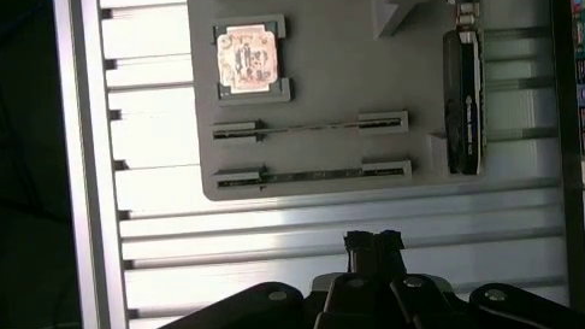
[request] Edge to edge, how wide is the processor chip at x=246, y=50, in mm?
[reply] about 44 mm
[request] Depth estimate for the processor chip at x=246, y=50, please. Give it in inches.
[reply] about 13.7 in
